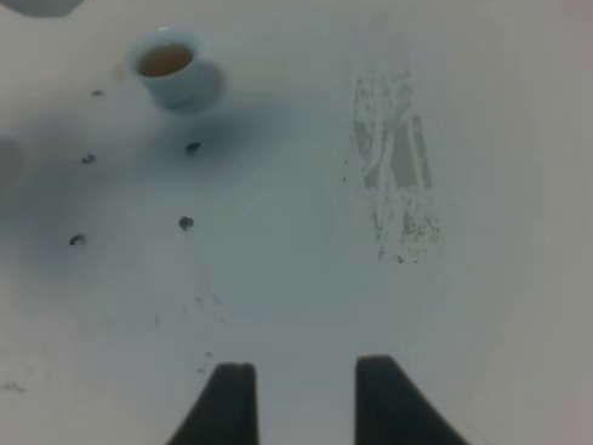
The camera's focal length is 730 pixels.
> Could you estimate how far the surface at x=267, y=277 is from the camera? (Unit: meters) Roughly is fine.
Approximately 0.44 m.
> depth from camera for the surface at x=560, y=415
(Unit: meters) Roughly is fine.
Approximately 0.36 m.
> The surface at x=371, y=257 — depth? (Unit: meters) Roughly is fine.
Approximately 0.44 m.
> Please compute the straight-line distance between the surface at x=154, y=340 and the surface at x=334, y=173. (Unit: meters) Roughly is fine.
Approximately 0.16 m.
> Depth check: is the surface at x=334, y=173 in front of the surface at x=551, y=257 from the camera's point of view? Return a boolean.
False
> How much distance lies between the surface at x=560, y=415 and the surface at x=340, y=372, point to point? (Unit: meters) Roughly is fine.
Approximately 0.11 m.
> How much distance lies between the surface at x=267, y=277 and the surface at x=371, y=257, point to point? (Unit: meters) Roughly is fine.
Approximately 0.06 m.
> Please report the distance between the lens and the surface at x=340, y=372. (Unit: meters) Roughly is fine.
Approximately 0.39 m.
